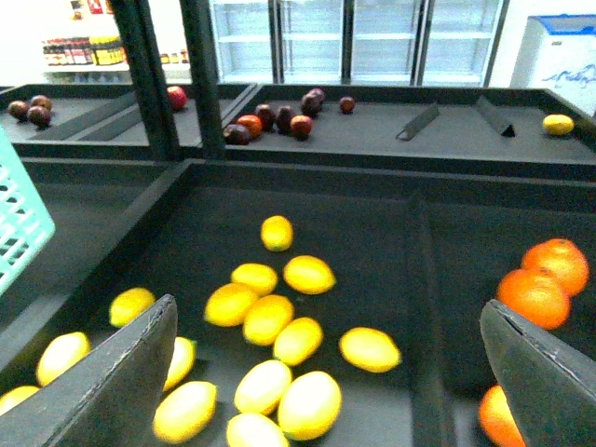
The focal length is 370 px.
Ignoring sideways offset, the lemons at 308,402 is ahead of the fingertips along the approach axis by 19.3cm.
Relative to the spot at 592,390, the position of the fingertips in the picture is higher.
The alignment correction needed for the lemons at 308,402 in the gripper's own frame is 0.3cm right and 31.9cm down.
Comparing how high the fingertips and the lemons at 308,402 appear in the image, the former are higher.
